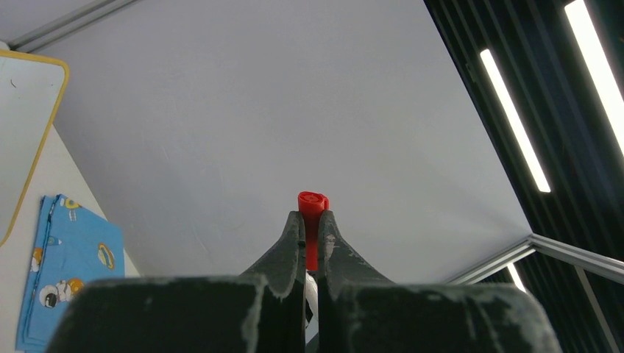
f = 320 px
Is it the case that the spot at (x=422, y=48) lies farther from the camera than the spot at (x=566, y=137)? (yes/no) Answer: no
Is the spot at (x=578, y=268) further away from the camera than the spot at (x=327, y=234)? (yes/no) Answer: yes
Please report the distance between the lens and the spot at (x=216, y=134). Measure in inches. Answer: I'd say 31.5in.
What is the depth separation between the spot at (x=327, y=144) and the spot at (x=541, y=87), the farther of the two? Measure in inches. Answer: The gap is 47.4in.
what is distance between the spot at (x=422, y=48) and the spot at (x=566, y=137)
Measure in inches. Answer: Estimated: 71.3in.
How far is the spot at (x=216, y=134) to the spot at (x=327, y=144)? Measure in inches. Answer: Close to 11.0in.
